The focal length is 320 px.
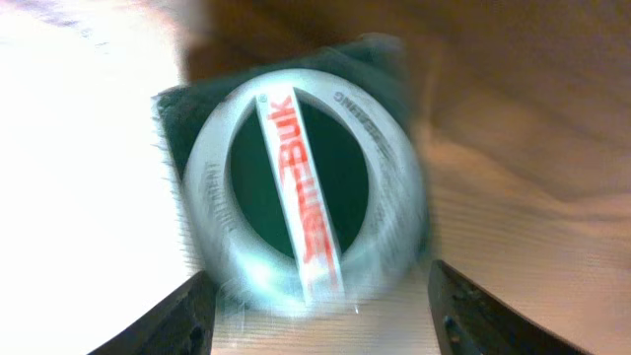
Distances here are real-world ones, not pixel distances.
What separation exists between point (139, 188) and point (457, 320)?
10.8 cm

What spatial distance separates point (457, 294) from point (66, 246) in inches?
5.36

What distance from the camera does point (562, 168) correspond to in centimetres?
16.6

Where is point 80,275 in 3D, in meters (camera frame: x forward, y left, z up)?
(0.131, 0.096, -0.041)

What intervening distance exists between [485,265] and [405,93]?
5.68 inches

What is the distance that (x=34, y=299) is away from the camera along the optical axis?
0.13 m

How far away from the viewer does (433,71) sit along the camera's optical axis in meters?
0.12

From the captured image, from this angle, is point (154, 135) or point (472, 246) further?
point (472, 246)

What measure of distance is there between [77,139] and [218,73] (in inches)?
1.94

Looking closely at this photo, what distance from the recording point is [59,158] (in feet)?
0.33

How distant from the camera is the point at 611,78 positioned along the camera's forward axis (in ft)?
0.46

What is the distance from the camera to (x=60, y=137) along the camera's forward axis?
98 millimetres

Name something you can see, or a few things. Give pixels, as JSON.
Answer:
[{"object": "dark green packet", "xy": [296, 168]}]

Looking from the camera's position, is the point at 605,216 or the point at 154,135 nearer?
the point at 154,135

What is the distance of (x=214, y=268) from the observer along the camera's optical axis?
83 millimetres

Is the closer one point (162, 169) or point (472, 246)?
point (162, 169)

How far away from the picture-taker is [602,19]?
12.1 cm

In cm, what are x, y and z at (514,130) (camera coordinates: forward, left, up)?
(14.3, -9.0, 2.0)
